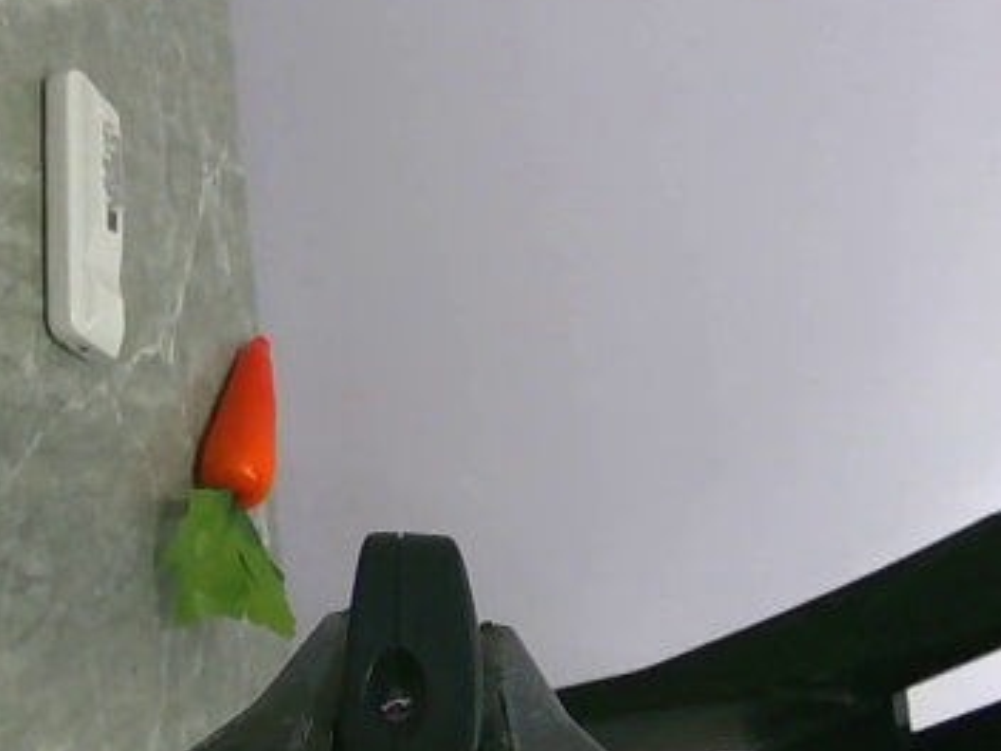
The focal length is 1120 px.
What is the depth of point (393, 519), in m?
0.842
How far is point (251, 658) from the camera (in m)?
0.724
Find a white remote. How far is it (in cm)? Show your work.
Pixel: (83, 120)
Edges: (46, 214), (123, 214)
Span in the image = 123 − 46 = 77 px
Physical span ≈ 3.7 cm
Depth = focal length × physical span ÷ span in the image = 1120 × 3.7 ÷ 77 = 53.8 cm
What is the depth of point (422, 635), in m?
0.108
